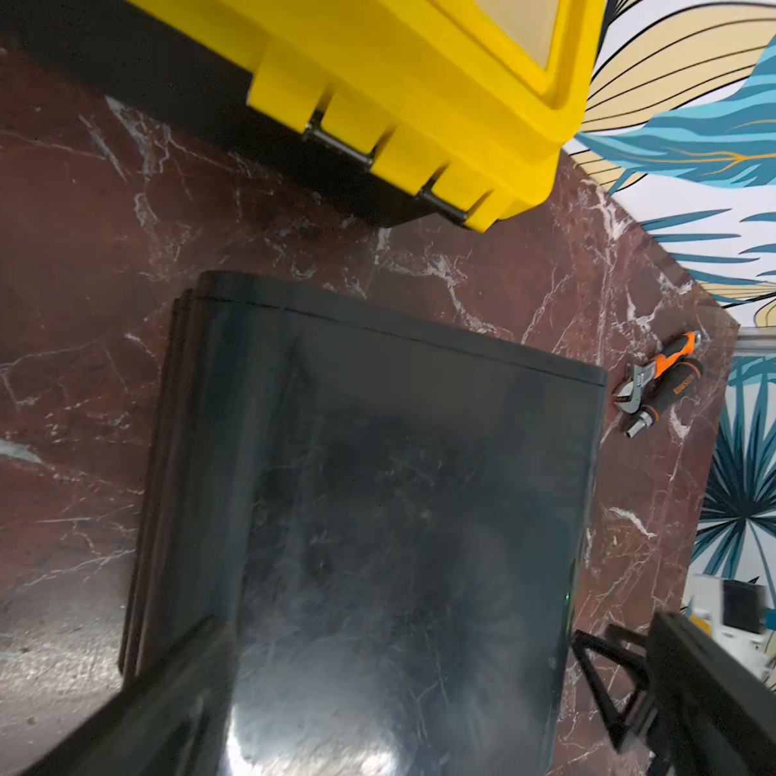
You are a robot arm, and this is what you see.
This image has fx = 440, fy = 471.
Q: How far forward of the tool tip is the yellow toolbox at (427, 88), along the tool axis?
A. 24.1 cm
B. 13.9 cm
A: B
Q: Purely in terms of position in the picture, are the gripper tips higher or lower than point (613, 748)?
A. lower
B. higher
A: B
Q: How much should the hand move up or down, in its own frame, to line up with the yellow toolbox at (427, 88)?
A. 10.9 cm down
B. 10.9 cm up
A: B
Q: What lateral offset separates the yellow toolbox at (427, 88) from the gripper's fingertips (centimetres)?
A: 0.5 cm left
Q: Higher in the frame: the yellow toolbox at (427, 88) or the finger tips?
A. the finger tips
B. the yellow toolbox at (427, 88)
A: B
